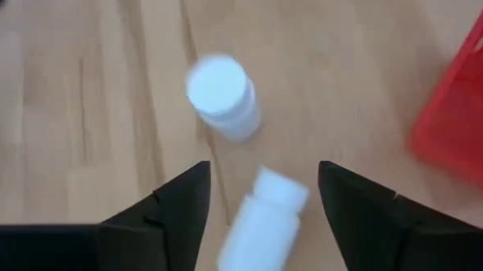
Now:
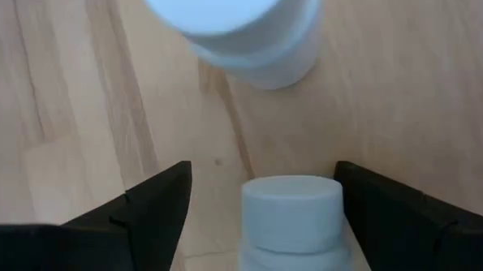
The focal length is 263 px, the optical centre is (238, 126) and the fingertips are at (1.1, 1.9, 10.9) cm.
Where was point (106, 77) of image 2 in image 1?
[138, 127]
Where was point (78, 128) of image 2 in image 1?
[112, 156]
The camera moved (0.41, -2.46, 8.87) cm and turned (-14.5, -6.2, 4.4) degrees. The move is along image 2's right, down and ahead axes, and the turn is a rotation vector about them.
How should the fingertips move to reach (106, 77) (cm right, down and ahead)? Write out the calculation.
Same point in image 1: (138, 127)
Lens distortion: small
With the camera's turn undone = (138, 127) rotated by (14.5, 6.2, -4.4) degrees = (165, 67)
Shift in x = 165 - 106 = 59 px
Pixels from centre = 165 - 238 = -73 px
Depth = (focal length * move right - pixels from centre * move ahead) / shift = (263 * 0.41 - (-73) * 8.87) / 59 = (107.83 - (-647.51)) / 59 = 755.34 / 59 = 12.8 cm
Right of the camera = (x - centre x) * depth / focal length = (106 - 238) * 12.8 / 263 = -6.4 cm
Down from the camera = (y - centre y) * depth / focal length = (77 - 126) * 12.8 / 263 = -2.4 cm
From the fingertips = (right, down, depth) - fingertips = (-6.4, -2.4, 12.8) - (1.1, 1.9, 10.9) = (-7.5, -4.3, 1.9) cm
Would the fingertips close on that exact spot? no
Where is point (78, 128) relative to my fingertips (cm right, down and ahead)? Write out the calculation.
Same point in image 1: (112, 156)
Lens distortion: small
With the camera's turn undone = (112, 156) rotated by (14.5, 6.2, -4.4) degrees = (146, 97)
Shift in x = 146 - 78 = 68 px
Pixels from centre = 146 - 238 = -92 px
Depth = (focal length * move right - pixels from centre * move ahead) / shift = (263 * 0.41 - (-92) * 8.87) / 68 = (107.83 - (-816.04)) / 68 = 923.87 / 68 = 13.6 cm
Right of the camera = (x - centre x) * depth / focal length = (78 - 238) * 13.6 / 263 = -8.3 cm
Down from the camera = (y - centre y) * depth / focal length = (128 - 126) * 13.6 / 263 = 0.1 cm
From the fingertips = (right, down, depth) - fingertips = (-8.3, 0.1, 13.6) - (1.1, 1.9, 10.9) = (-9.4, -1.8, 2.7) cm
Would the fingertips close on that exact spot? no
